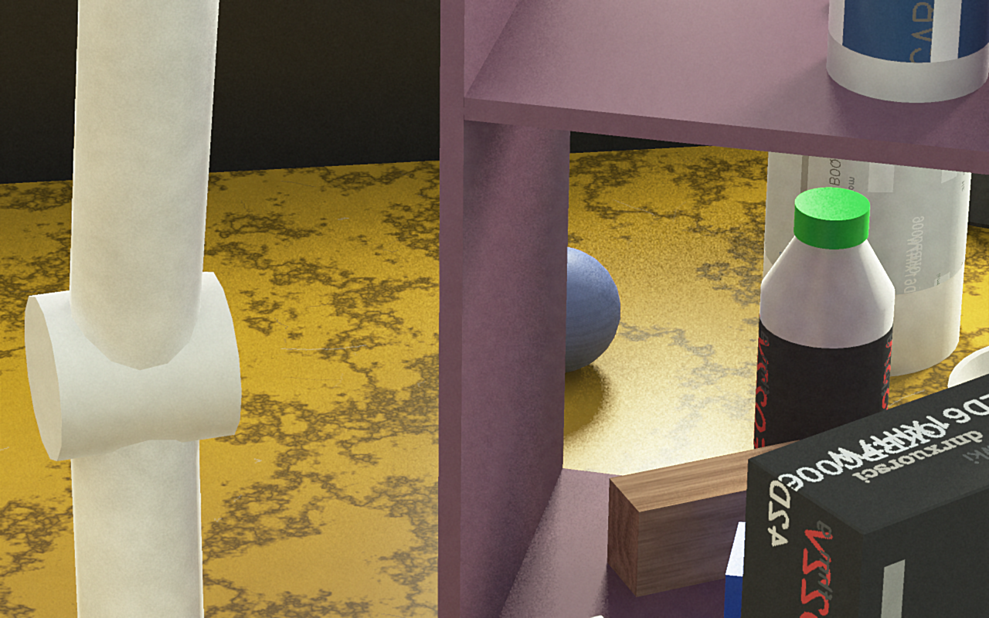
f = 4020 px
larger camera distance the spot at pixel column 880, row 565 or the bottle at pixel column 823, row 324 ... bottle at pixel column 823, row 324
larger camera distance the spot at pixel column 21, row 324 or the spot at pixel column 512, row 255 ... spot at pixel column 21, row 324
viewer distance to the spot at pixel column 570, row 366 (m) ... 1.73
